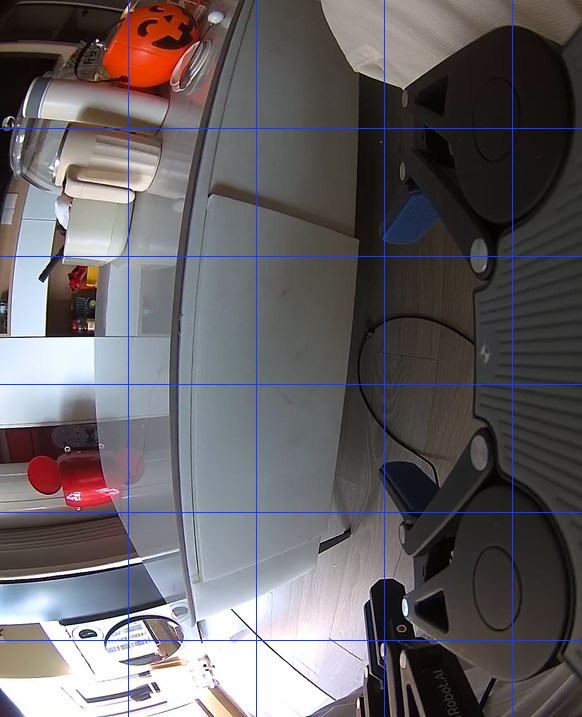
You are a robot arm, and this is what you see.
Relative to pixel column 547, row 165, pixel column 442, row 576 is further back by 1.0 inches.
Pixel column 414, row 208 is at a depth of 3.7 inches.
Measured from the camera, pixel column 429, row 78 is 2.5 inches away.
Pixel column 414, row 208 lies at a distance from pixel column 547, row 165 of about 2.4 inches.
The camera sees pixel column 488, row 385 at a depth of 2.2 inches.
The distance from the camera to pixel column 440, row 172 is 2.8 inches.
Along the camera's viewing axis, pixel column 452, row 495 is 2.5 inches out.
